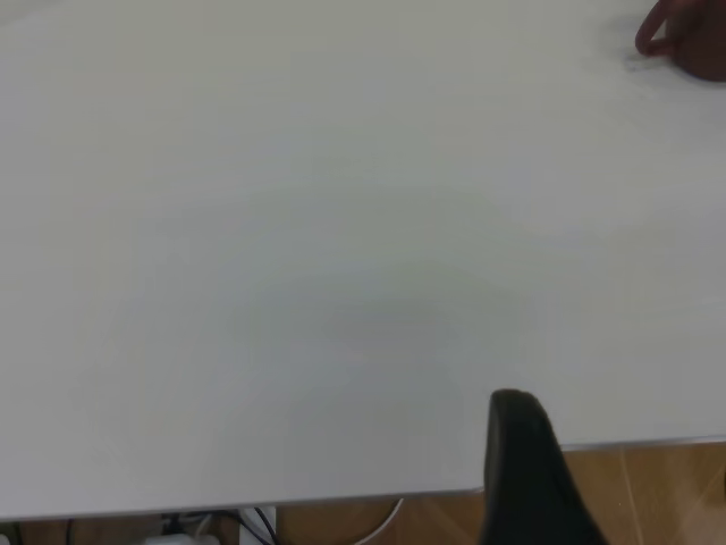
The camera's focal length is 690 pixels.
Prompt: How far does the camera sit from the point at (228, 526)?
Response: Approximately 53.1in.

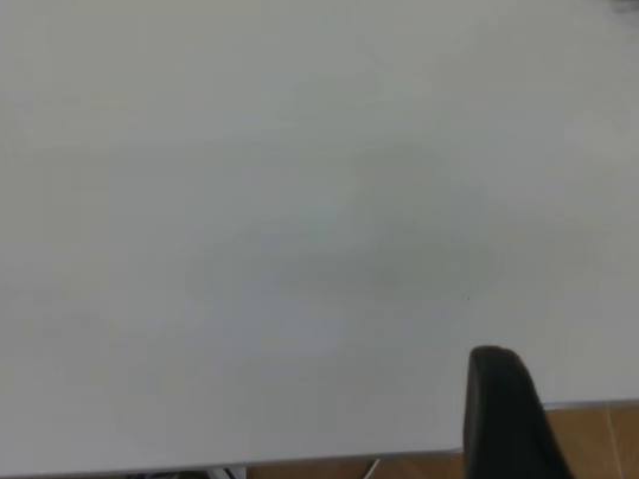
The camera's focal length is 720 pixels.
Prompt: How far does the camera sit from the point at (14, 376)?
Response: Approximately 18.9in.

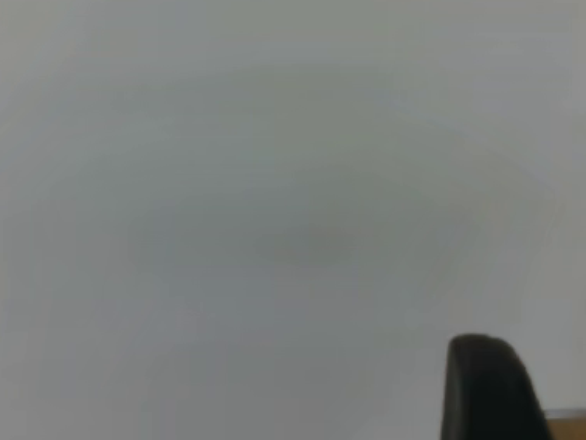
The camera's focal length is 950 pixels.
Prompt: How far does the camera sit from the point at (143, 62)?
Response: Approximately 21.5in.

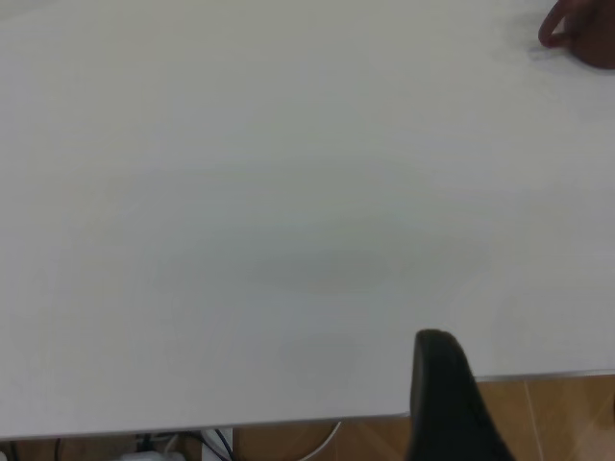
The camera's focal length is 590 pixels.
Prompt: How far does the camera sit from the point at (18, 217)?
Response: Approximately 20.8in.

